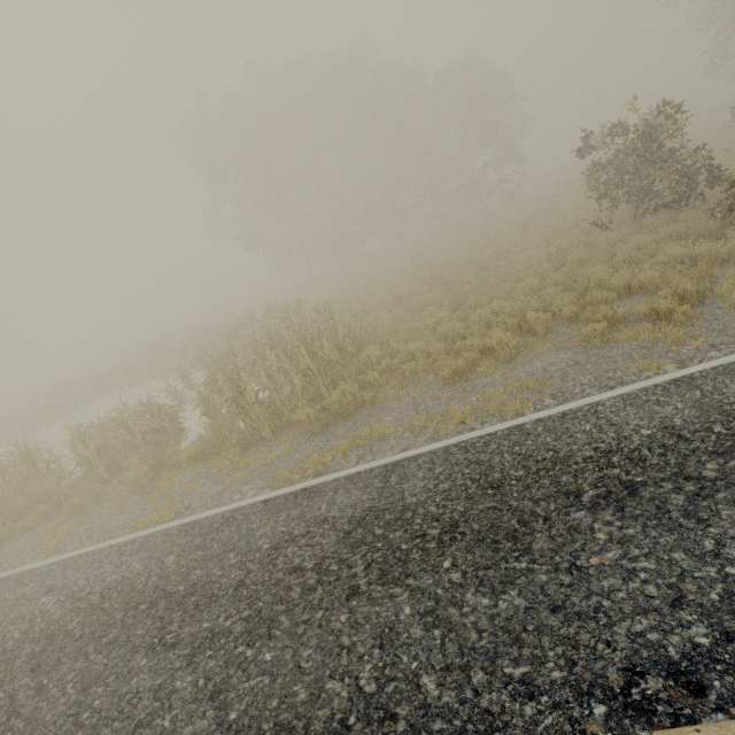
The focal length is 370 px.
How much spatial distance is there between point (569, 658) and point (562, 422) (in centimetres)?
299

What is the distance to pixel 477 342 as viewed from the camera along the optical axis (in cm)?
827

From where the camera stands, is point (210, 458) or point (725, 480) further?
point (210, 458)

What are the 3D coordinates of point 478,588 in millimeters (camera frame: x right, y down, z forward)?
(1002, 2000, 3324)

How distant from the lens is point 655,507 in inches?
134

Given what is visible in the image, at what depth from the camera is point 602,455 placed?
4199 mm

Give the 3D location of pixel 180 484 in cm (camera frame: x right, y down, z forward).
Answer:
(-410, 256, 807)

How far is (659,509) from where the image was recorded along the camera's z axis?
336 cm

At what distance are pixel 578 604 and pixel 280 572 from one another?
3142 mm

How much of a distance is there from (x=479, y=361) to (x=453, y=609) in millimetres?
5496

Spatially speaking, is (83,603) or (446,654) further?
(83,603)

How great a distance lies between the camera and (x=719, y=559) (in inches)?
111

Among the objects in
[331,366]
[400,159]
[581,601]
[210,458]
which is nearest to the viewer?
[581,601]

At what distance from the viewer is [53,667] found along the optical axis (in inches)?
172

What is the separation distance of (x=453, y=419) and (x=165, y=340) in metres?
26.0

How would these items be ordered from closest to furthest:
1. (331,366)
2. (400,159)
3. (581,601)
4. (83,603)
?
(581,601) < (83,603) < (331,366) < (400,159)

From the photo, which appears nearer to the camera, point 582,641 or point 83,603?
point 582,641

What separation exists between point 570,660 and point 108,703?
4353 millimetres

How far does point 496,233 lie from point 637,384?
17832 mm

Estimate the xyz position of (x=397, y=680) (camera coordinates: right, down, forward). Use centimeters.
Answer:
(24, 247, 291)

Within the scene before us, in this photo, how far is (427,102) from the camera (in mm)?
29422

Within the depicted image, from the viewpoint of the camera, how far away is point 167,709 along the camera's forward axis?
3.39m

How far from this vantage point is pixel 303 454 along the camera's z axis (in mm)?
7230
